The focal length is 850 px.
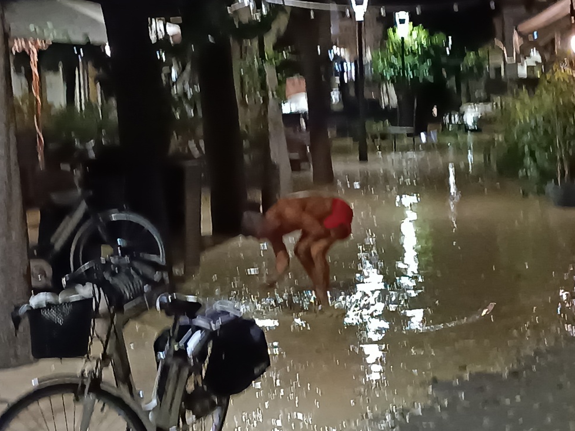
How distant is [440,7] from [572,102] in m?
21.9

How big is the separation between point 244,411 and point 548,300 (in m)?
3.33

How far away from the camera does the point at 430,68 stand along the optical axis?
1287 inches

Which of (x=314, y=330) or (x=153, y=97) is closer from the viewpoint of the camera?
(x=314, y=330)

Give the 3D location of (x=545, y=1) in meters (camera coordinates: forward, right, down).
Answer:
(24.27, 7.33, -6.07)

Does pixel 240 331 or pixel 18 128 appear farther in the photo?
pixel 18 128

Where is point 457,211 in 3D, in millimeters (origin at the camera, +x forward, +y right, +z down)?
(12517, 2493, -60)

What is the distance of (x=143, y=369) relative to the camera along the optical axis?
5.96 m

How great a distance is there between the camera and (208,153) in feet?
38.5

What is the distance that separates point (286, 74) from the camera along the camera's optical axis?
14550 mm

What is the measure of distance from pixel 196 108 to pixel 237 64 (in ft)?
5.12

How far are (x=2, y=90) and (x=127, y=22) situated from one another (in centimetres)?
342

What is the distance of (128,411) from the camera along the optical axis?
12.1ft

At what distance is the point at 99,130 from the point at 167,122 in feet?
9.57

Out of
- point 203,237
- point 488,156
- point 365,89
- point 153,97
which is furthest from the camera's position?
point 365,89

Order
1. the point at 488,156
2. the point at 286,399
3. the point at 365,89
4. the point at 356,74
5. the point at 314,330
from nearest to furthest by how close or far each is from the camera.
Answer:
the point at 286,399 < the point at 314,330 < the point at 488,156 < the point at 356,74 < the point at 365,89

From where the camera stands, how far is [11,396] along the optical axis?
5500mm

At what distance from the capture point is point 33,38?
376 inches

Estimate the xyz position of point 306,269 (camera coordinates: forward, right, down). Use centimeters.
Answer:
(763, 17, 48)

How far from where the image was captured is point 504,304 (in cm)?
728

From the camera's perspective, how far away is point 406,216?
40.7 feet

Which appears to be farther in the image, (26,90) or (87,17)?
(26,90)

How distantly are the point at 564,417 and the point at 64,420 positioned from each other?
2705 millimetres
